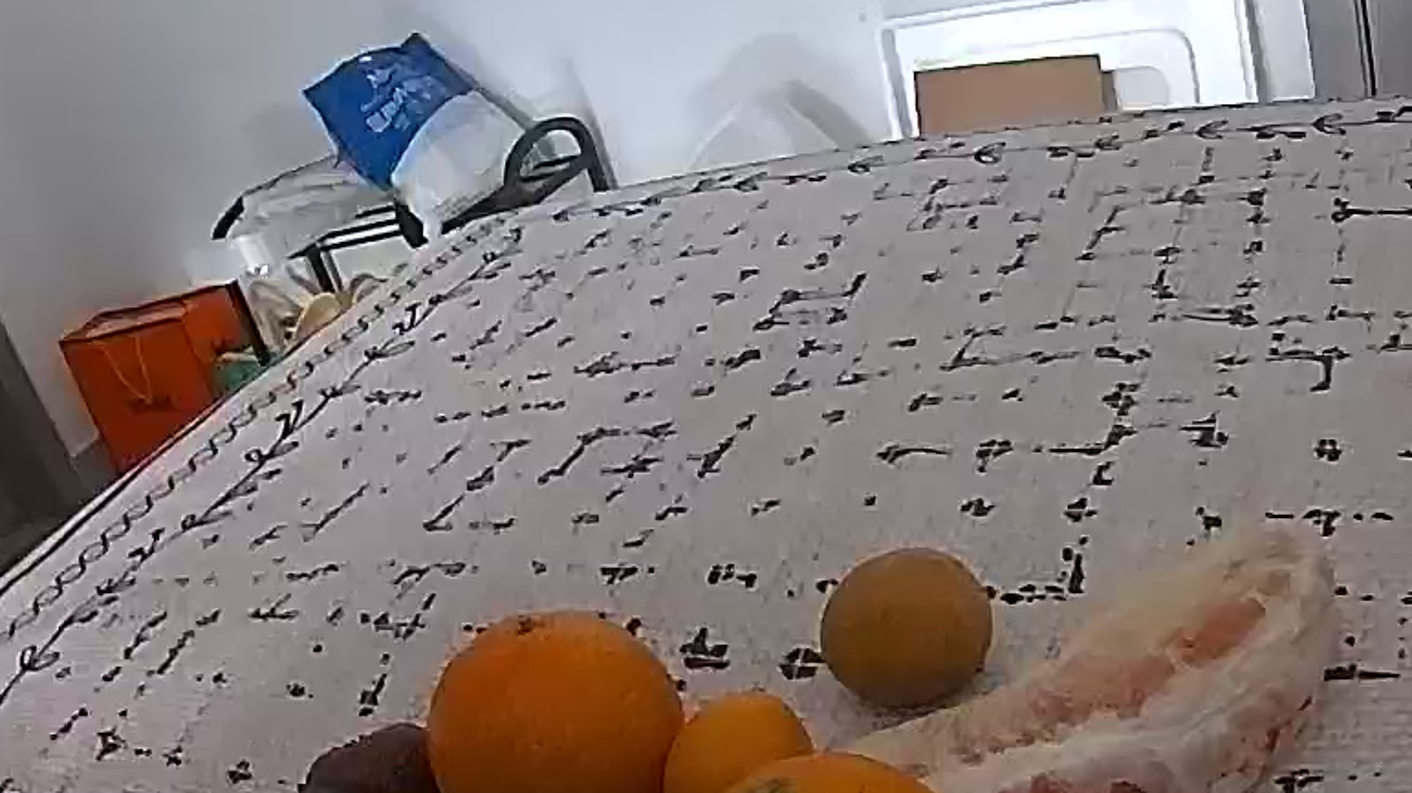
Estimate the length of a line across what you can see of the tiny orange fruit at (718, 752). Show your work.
True size ≈ 2.2 cm
Opposite edges: (664, 786), (789, 709)
Size in the image = √((789 - 664)² + (786 - 709)²) = 147 px
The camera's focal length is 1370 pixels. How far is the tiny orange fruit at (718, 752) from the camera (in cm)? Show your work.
Depth = focal length · true size / size in the image = 1370 · 2.2 / 147 = 20.5 cm
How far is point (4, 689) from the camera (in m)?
0.310
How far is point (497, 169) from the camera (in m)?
1.818
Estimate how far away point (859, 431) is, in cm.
29.4
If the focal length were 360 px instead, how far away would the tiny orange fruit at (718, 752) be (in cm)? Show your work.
Depth = focal length · true size / size in the image = 360 · 2.2 / 147 = 5.4 cm
